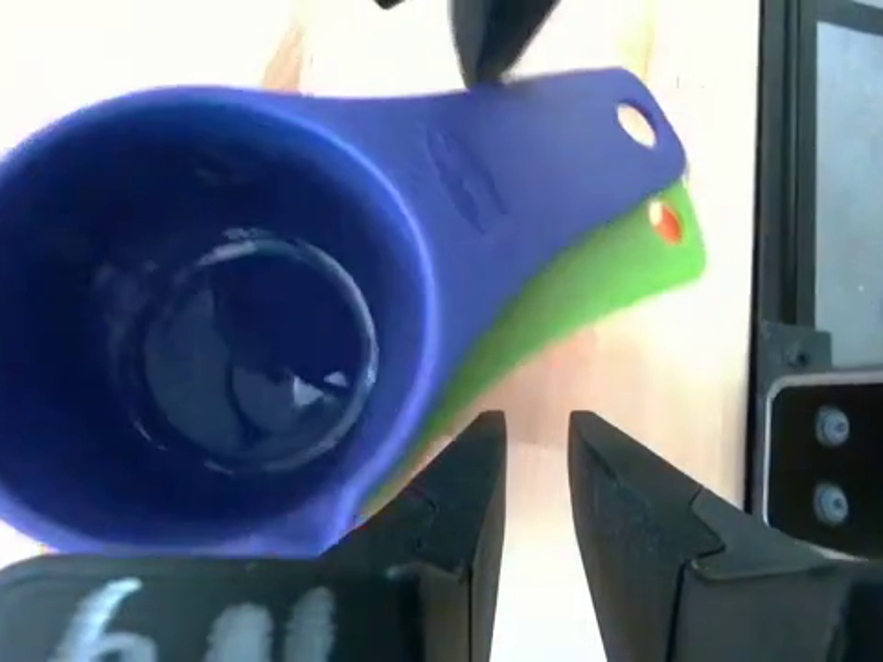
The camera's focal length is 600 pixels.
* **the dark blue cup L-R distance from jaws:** 6.6 cm left.
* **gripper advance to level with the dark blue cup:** 3.1 cm.
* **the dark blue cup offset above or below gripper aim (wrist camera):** 2.7 cm up.
